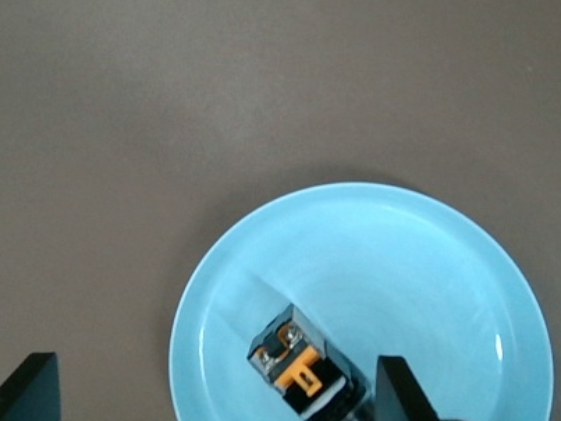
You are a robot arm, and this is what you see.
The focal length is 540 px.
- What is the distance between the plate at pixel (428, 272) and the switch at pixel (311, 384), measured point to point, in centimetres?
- About 8.3 cm
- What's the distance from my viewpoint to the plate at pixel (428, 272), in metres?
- About 0.282 m
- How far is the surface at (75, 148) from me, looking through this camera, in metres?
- About 0.294 m
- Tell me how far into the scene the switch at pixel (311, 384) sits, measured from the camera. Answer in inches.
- About 10.1 in
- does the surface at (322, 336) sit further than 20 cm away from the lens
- Yes
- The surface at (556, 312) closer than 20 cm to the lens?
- No
